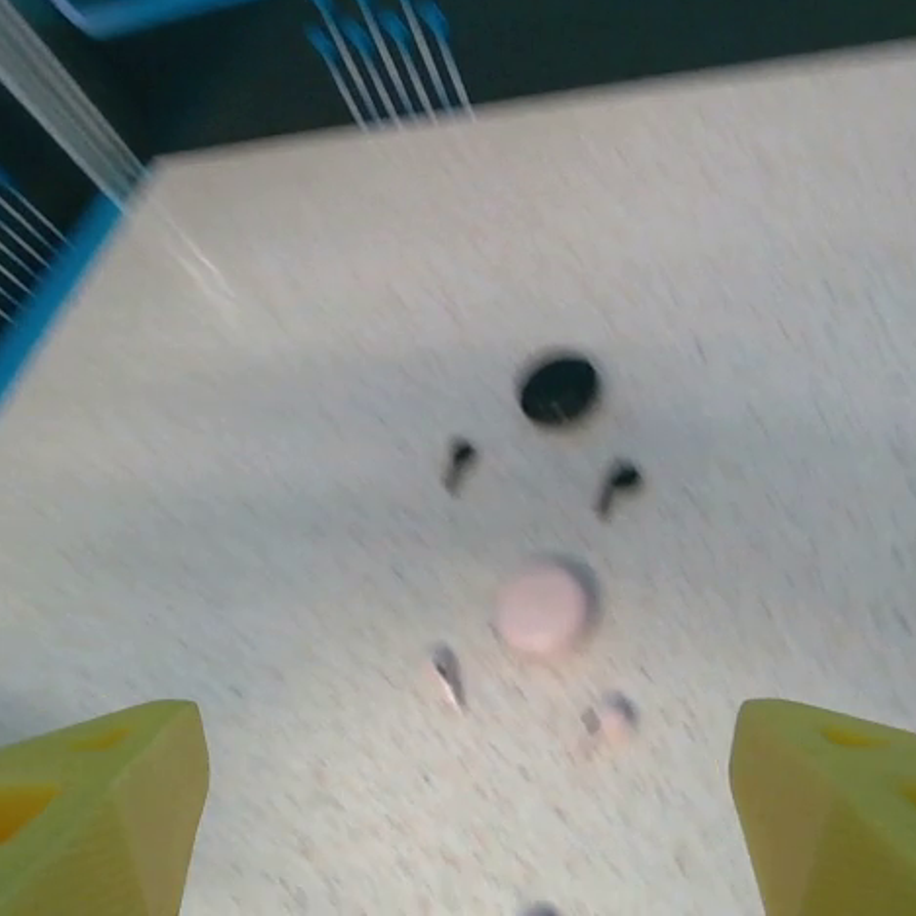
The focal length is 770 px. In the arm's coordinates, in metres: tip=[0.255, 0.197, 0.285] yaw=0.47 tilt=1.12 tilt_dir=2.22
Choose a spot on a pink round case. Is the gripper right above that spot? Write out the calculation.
Pink round case: at (540, 606)
Going straight down, the gripper lands: below the picture
Offset right in the picture ≈ -0.054 m
Offset up in the picture ≈ 0.135 m
Picture right, in the arm's axes = (cos(yaw), sin(yaw)) = (cos(0.47), sin(0.47)) = (0.892, 0.453)
Picture up, in the arm's axes = (-sin(yaw), cos(yaw)) = (-0.453, 0.892)
Move = offset right * picture right + offset up * picture up = -0.054 * (0.892, 0.453) + 0.135 * (-0.453, 0.892) = (-0.109, 0.096) m
New position = tip + move = (0.255, 0.197) + (-0.109, 0.096) = (0.146, 0.293) m
Distance to move = sqrt((-0.109)^2 + 0.096^2) = 0.145 m
Lined up (within 0.02 m)? 0.145 >= 0.02, so no
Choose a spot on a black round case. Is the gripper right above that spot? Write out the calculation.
Black round case: at (557, 387)
Going straight down, the gripper lands: below the picture
Offset right in the picture ≈ -0.033 m
Offset up in the picture ≈ 0.268 m
Picture right, in the arm's axes = (cos(yaw), sin(yaw)) = (cos(0.47), sin(0.47)) = (0.892, 0.453)
Picture up, in the arm's axes = (-sin(yaw), cos(yaw)) = (-0.453, 0.892)
Move = offset right * picture right + offset up * picture up = -0.033 * (0.892, 0.453) + 0.268 * (-0.453, 0.892) = (-0.151, 0.224) m
New position = tip + move = (0.255, 0.197) + (-0.151, 0.224) = (0.104, 0.421) m
Distance to move = sqrt((-0.151)^2 + 0.224^2) = 0.270 m
Lined up (within 0.02 m)? 0.270 >= 0.02, so no
